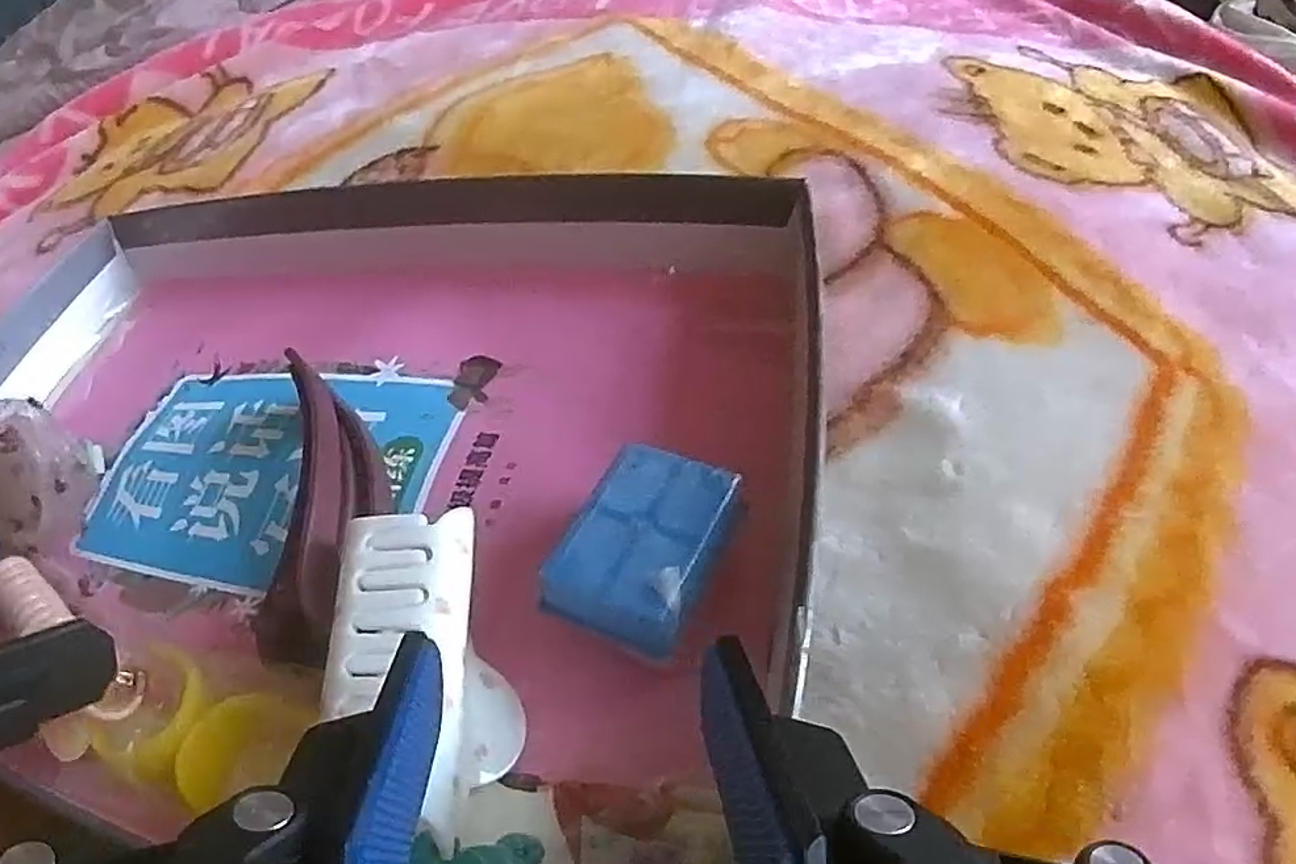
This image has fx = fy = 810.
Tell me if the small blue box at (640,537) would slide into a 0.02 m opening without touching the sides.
No.
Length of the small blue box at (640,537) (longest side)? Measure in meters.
~0.04 m.
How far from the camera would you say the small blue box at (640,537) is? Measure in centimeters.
~17 cm.
